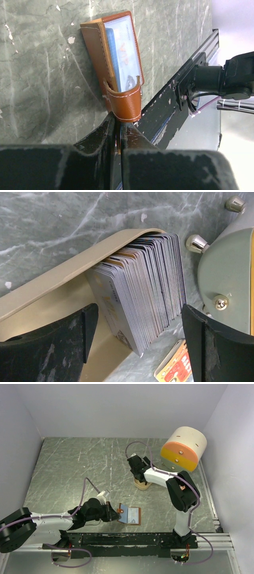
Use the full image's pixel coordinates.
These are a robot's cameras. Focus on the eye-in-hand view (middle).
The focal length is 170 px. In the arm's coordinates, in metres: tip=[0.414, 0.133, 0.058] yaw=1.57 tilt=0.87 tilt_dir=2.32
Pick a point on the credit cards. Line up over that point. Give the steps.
Credit cards: pixel (145, 287)
Where the gripper would land: (139, 307)
Offset right in the picture ~ 0.001 m
Offset up in the picture ~ 0.020 m
Picture right, in the arm's axes = (cos(yaw), sin(yaw)) = (cos(1.57), sin(1.57)) = (0.001, 1.000)
Picture up, in the arm's axes = (-sin(yaw), cos(yaw)) = (-1.000, 0.001)
Move = offset right * picture right + offset up * picture up = 0.001 * (0.001, 1.000) + 0.020 * (-1.000, 0.001) = (-0.020, 0.001) m
New position = tip + move = (0.414, 0.133) + (-0.020, 0.001) = (0.394, 0.134) m
Distance to move = sqrt((-0.020)**2 + 0.001**2) = 0.02002 m
Already lined up (within 0.02 m)? 0.02002 >= 0.02, so no
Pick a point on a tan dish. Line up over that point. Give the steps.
Tan dish: pixel (54, 276)
Where the gripper would land: (139, 307)
Offset right in the picture ~ -0.057 m
Offset up in the picture ~ 0.033 m
Picture right, in the arm's axes = (cos(yaw), sin(yaw)) = (cos(1.57), sin(1.57)) = (0.001, 1.000)
Picture up, in the arm's axes = (-sin(yaw), cos(yaw)) = (-1.000, 0.001)
Move = offset right * picture right + offset up * picture up = -0.057 * (0.001, 1.000) + 0.033 * (-1.000, 0.001) = (-0.033, -0.057) m
New position = tip + move = (0.414, 0.133) + (-0.033, -0.057) = (0.381, 0.076) m
Distance to move = sqrt((-0.033)**2 + (-0.057)**2) = 0.066 m
Already lined up (within 0.02 m)? 0.066 >= 0.02, so no
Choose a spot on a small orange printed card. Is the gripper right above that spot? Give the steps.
Small orange printed card: pixel (175, 366)
Where the gripper would land: (139, 307)
Offset right in the picture ~ 0.114 m
Offset up in the picture ~ -0.166 m
Picture right, in the arm's axes = (cos(yaw), sin(yaw)) = (cos(1.57), sin(1.57)) = (0.001, 1.000)
Picture up, in the arm's axes = (-sin(yaw), cos(yaw)) = (-1.000, 0.001)
Move = offset right * picture right + offset up * picture up = 0.114 * (0.001, 1.000) + (-0.166) * (-1.000, 0.001) = (0.166, 0.114) m
New position = tip + move = (0.414, 0.133) + (0.166, 0.114) = (0.580, 0.247) m
Distance to move = sqrt(0.166**2 + 0.114**2) = 0.201 m
Lined up (within 0.02 m)? 0.201 >= 0.02, so no
